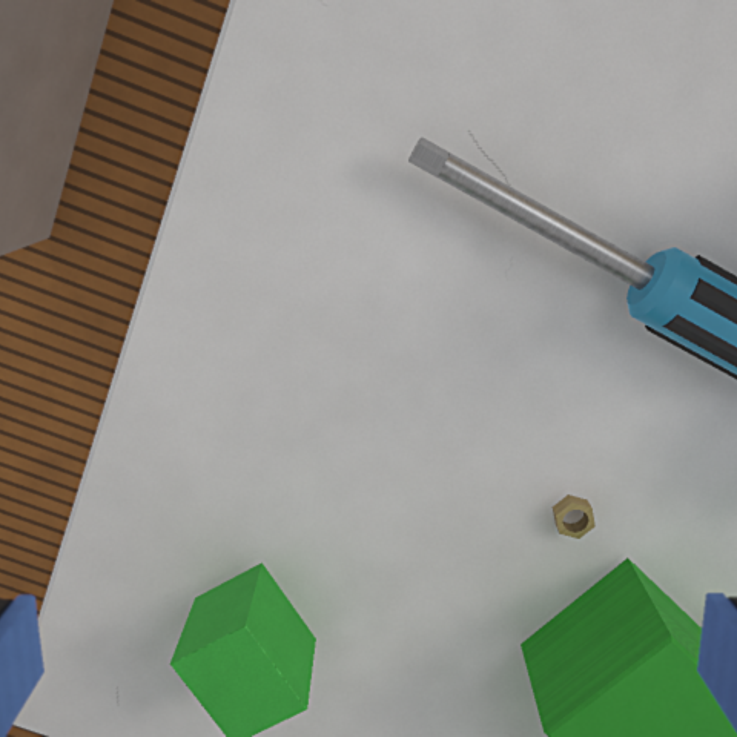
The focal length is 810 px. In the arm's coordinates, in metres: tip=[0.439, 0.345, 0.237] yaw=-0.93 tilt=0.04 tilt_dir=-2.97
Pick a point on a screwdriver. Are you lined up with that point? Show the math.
Screwdriver: pixel (670, 290)
Where the gripper would land: (376, 273)
Offset right in the image ≈ 0.088 m
Offset up in the image ≈ -0.001 m
Image right, in the arm's axes = (cos(yaw), sin(yaw)) = (cos(-0.93), sin(-0.93)) = (0.598, -0.802)
Image up, in the arm's axes = (-sin(yaw), cos(yaw)) = (0.802, 0.598)
Move = offset right · image right + offset up · image up = 0.088 · (0.598, -0.802) + (-0.001) · (0.802, 0.598) = (0.052, -0.071) m
Goal = tip + move = (0.439, 0.345) + (0.052, -0.071) = (0.491, 0.274) m
Distance to move = √(0.052² + (-0.071)²) = 0.088 m
Lined up (within 0.02 m)? 0.088 ≥ 0.02, so no
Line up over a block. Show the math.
Block: pixel (246, 654)
Where the gripper would land: (376, 273)
Offset right in the image ≈ -0.042 m
Offset up in the image ≈ -0.121 m
Image right, in the arm's axes = (cos(yaw), sin(yaw)) = (cos(-0.93), sin(-0.93)) = (0.598, -0.802)
Image up, in the arm's axes = (-sin(yaw), cos(yaw)) = (0.802, 0.598)
Move = offset right · image right + offset up · image up = -0.042 · (0.598, -0.802) + (-0.121) · (0.802, 0.598) = (-0.122, -0.039) m
Goal = tip + move = (0.439, 0.345) + (-0.122, -0.039) = (0.317, 0.306) m
Distance to move = √((-0.122)² + (-0.039)²) = 0.128 m
Lined up before moving (within 0.02 m)? 0.128 ≥ 0.02, so no
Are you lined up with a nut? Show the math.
Nut: pixel (579, 525)
Where the gripper would land: (376, 273)
Offset right in the image ≈ 0.073 m
Offset up in the image ≈ -0.092 m
Image right, in the arm's axes = (cos(yaw), sin(yaw)) = (cos(-0.93), sin(-0.93)) = (0.598, -0.802)
Image up, in the arm's axes = (-sin(yaw), cos(yaw)) = (0.802, 0.598)
Move = offset right · image right + offset up · image up = 0.073 · (0.598, -0.802) + (-0.092) · (0.802, 0.598) = (-0.030, -0.114) m
Goal = tip + move = (0.439, 0.345) + (-0.030, -0.114) = (0.409, 0.231) m
Distance to move = √((-0.030)² + (-0.114)²) = 0.118 m
Lined up (within 0.02 m)? 0.118 ≥ 0.02, so no
